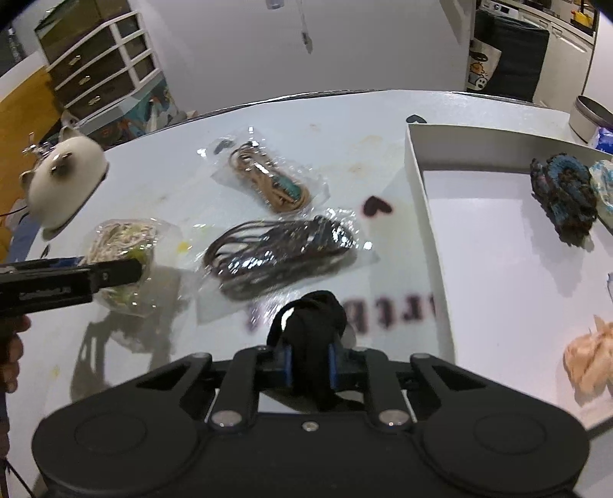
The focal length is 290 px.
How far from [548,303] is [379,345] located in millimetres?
153

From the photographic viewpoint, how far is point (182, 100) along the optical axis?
3.022ft

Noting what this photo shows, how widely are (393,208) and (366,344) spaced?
12.8 cm

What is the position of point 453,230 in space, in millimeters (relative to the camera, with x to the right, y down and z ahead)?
(124, -32, 227)

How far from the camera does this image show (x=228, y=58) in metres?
0.791

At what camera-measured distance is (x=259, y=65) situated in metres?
0.829

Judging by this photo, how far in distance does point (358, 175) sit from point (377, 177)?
2.0cm

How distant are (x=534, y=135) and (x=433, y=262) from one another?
0.662ft

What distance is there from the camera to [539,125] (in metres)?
0.304

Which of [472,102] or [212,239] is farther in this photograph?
[472,102]

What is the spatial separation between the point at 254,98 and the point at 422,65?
0.647 m

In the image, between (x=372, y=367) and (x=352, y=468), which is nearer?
(x=352, y=468)

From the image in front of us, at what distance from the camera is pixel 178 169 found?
0.341m

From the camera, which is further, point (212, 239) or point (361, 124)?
point (361, 124)

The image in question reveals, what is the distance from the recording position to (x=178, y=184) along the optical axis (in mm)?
322

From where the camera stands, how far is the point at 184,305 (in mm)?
231

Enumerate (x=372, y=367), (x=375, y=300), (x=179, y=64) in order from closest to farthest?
(x=372, y=367) → (x=375, y=300) → (x=179, y=64)

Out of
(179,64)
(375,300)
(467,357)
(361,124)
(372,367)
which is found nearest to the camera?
(372,367)

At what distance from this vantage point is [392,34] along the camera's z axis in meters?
0.701

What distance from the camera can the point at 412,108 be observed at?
341mm

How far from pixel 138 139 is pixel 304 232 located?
440 millimetres

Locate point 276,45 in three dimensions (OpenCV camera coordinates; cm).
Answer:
(-12.4, -76.2, 76.3)

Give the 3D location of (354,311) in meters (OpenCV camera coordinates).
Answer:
(0.031, 0.033, 0.208)
